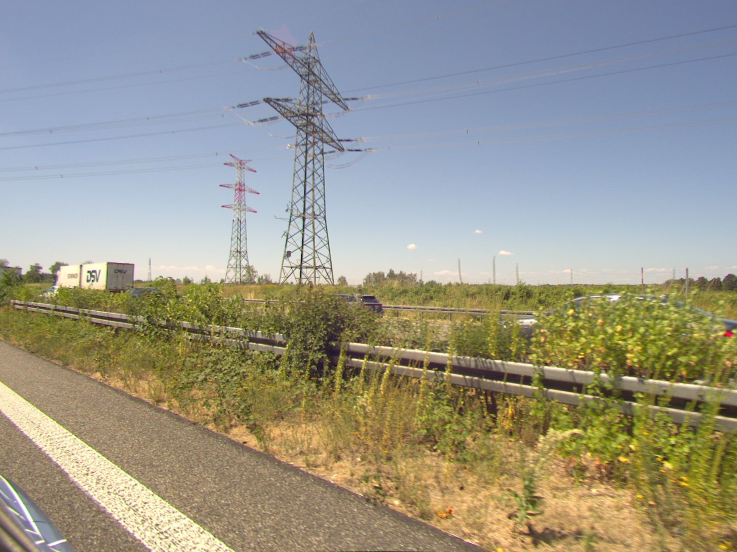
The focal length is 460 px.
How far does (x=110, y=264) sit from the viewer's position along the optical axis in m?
46.0

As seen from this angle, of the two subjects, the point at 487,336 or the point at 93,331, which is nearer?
the point at 487,336

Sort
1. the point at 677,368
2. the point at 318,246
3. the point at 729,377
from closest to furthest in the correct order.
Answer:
1. the point at 729,377
2. the point at 677,368
3. the point at 318,246

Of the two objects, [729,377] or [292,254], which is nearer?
[729,377]

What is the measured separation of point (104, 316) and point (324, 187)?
197 ft

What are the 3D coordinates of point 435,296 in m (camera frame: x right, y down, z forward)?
(4.67, 1.39, 32.15)

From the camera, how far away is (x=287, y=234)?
6740 centimetres

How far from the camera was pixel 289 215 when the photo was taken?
222 feet

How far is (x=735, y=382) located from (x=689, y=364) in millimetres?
931

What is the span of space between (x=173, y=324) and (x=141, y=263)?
142 ft

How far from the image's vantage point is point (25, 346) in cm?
1069

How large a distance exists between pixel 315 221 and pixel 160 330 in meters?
62.0

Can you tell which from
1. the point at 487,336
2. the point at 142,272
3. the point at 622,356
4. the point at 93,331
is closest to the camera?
the point at 622,356

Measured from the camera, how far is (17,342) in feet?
37.7

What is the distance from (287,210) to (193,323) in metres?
60.4

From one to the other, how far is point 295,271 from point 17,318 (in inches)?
1968

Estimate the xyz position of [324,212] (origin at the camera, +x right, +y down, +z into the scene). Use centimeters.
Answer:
(-667, -933, 6979)

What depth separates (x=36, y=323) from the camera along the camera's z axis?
1363 cm

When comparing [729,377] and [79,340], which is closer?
[729,377]

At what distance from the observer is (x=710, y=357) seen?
310 centimetres

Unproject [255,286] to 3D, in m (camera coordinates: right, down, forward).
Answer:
(-12.36, 1.09, 51.04)

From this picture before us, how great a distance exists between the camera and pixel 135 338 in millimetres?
10518

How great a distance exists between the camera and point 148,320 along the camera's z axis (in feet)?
29.8
